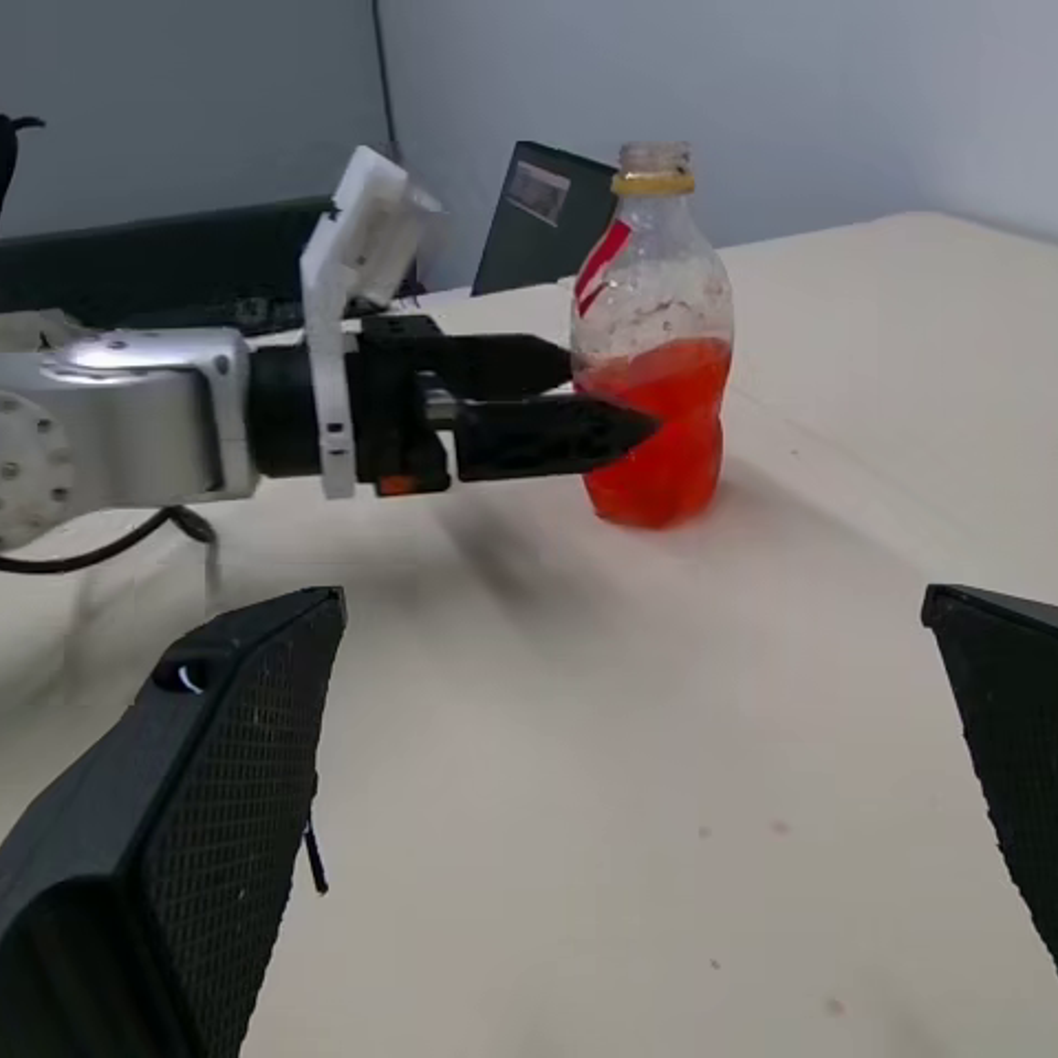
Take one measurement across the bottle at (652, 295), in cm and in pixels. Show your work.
Actual size ≈ 15.5 cm
Edges: (652, 144), (652, 527)
Size in pixels = 527 - 144 = 383 px
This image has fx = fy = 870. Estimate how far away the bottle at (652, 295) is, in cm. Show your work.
Distance = focal length · actual size / size in pixels = 870 · 15.5 / 383 = 35.2 cm
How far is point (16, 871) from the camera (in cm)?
5.6
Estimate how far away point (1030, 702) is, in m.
0.082
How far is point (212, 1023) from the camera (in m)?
0.066
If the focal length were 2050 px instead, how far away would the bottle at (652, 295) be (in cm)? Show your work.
Distance = focal length · actual size / size in pixels = 2050 · 15.5 / 383 = 83.0 cm
